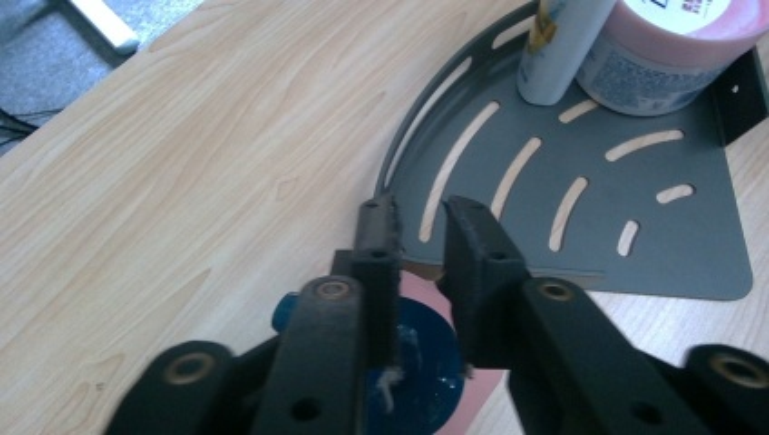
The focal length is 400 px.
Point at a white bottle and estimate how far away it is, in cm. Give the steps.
Position in the image: (555, 44)
Opposite edges: (531, 29), (582, 57)
Apparent size = sqrt((582 - 531)**2 + (57 - 29)**2) = 58 px
True size ~ 3.5 cm
Distance from the camera = focal length * true size / apparent size = 400 * 3.5 / 58 = 24.1 cm
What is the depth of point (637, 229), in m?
0.24
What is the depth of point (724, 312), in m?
0.22
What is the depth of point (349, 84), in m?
0.30
